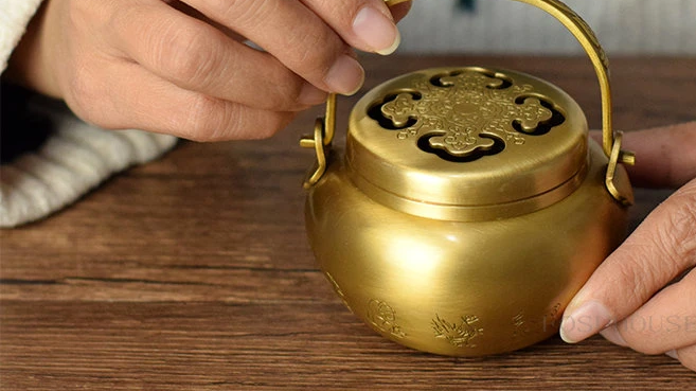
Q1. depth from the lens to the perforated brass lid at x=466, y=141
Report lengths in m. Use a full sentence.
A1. The estimated depth of the perforated brass lid at x=466, y=141 from the camera is 0.339 m.

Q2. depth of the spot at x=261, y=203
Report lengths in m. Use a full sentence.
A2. The estimated depth of the spot at x=261, y=203 from the camera is 0.426 m.

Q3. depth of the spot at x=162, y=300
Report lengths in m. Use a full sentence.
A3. The estimated depth of the spot at x=162, y=300 from the camera is 0.378 m.

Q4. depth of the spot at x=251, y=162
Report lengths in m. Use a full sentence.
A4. The estimated depth of the spot at x=251, y=162 from the camera is 0.453 m.

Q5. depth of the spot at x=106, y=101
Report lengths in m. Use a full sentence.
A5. The estimated depth of the spot at x=106, y=101 from the camera is 0.396 m.

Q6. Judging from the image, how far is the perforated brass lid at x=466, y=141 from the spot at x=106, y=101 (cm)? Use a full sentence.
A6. Taking depth into account, the perforated brass lid at x=466, y=141 and the spot at x=106, y=101 are 11.8 cm apart.

